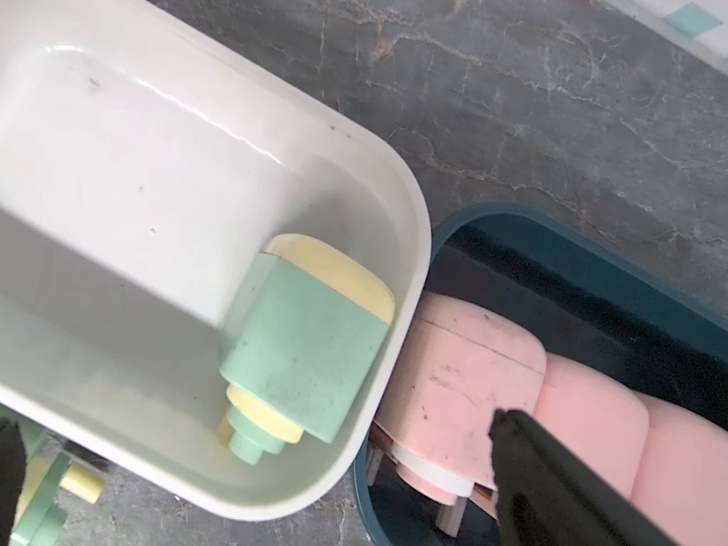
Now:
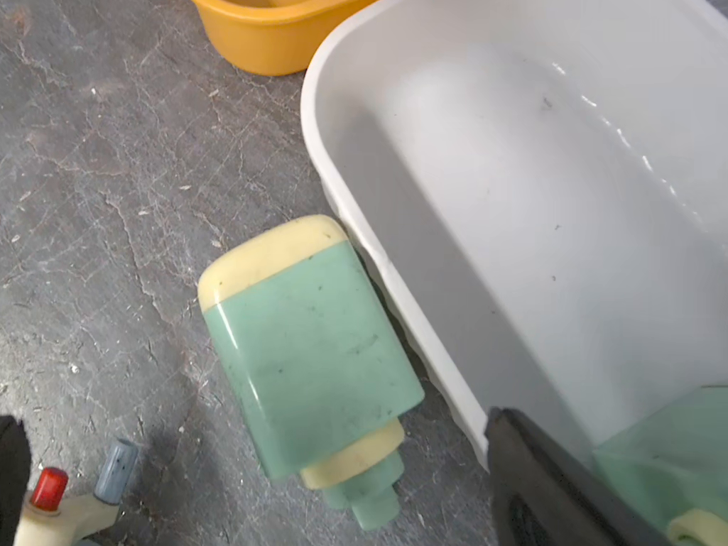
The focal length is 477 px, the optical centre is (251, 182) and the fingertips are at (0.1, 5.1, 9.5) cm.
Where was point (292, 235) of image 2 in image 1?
out of view
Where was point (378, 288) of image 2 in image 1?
out of view
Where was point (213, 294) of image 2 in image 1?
out of view
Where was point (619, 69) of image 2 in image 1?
[120, 41]
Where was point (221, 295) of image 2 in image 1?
out of view
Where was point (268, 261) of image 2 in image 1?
out of view
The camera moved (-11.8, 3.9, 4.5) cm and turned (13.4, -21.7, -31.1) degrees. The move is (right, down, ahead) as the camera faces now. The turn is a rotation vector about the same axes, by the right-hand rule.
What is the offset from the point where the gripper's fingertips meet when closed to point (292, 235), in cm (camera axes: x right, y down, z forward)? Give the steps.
In image 1: out of view, so can't triangulate
Depth ≈ 15.8 cm
Right of the camera ≈ 1.3 cm
Down from the camera ≈ 1.6 cm
Offset = (right, down, depth) - fingertips = (1.3, 1.6, 15.8) - (0.1, 5.1, 9.5) = (1.2, -3.5, 6.3) cm
Between the fingers? no
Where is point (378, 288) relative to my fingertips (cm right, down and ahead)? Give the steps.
In image 1: out of view, so can't triangulate
Depth ≈ 16.6 cm
Right of the camera ≈ 4.4 cm
Down from the camera ≈ 3.5 cm
Offset = (right, down, depth) - fingertips = (4.4, 3.5, 16.6) - (0.1, 5.1, 9.5) = (4.3, -1.6, 7.1) cm
Between the fingers? no
